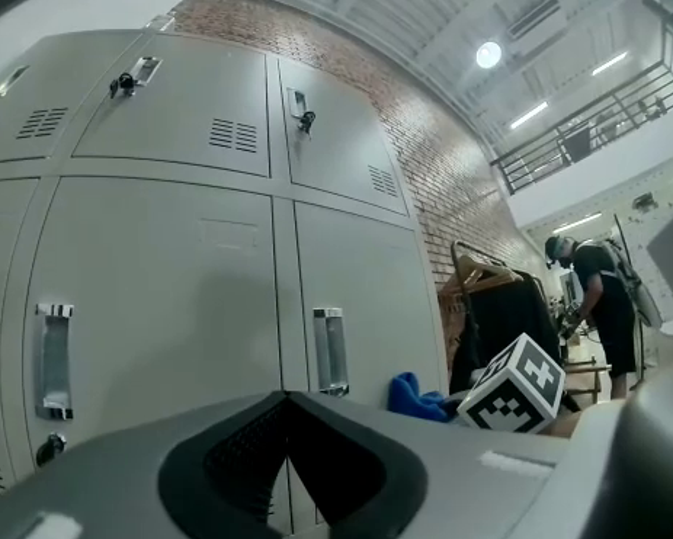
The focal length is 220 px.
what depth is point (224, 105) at Its depth is about 0.276 metres.
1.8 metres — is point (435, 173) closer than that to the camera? no
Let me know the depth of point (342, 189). Roughly 0.353 metres.
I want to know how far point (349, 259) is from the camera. I'd say 0.311 metres.
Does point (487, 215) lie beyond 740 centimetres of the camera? no
